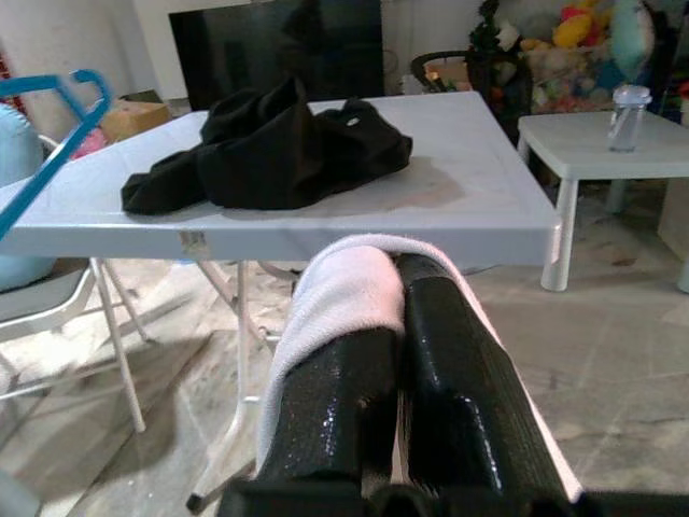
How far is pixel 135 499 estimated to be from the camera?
96.4 centimetres

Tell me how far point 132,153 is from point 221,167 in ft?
1.317

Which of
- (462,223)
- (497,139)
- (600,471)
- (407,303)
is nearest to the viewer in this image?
(407,303)

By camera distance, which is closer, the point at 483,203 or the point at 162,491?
the point at 483,203

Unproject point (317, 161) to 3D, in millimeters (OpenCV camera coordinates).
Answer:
(-28, -100, 485)

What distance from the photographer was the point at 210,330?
57.40 inches

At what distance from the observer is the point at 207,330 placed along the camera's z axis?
1.460m

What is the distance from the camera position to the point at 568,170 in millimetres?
1285

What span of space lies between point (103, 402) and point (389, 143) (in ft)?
3.807

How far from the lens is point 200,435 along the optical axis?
1090 millimetres

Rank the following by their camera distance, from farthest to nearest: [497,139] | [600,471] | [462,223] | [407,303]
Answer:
1. [600,471]
2. [497,139]
3. [462,223]
4. [407,303]

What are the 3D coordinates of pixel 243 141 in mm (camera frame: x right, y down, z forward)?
(-103, -114, 457)

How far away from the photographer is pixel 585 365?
115.6cm

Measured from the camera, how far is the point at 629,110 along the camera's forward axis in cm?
127.2

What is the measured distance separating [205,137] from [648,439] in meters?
1.087

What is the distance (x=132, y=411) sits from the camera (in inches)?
43.74

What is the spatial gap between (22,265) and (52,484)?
51.1 cm

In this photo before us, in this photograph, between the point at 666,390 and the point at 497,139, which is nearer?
the point at 497,139

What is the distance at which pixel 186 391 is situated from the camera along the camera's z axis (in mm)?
1225

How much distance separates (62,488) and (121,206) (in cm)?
84.8

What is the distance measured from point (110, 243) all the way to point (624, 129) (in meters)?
1.416

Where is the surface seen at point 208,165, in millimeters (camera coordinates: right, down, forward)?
(-142, -91, 464)

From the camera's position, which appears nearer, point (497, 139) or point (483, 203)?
point (483, 203)
